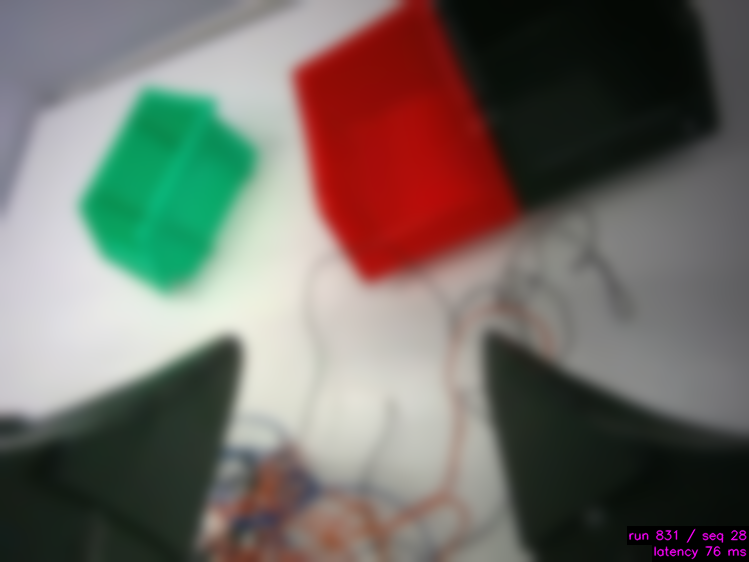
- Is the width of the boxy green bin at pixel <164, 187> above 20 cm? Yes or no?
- no
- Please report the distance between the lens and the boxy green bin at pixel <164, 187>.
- 40.3 cm
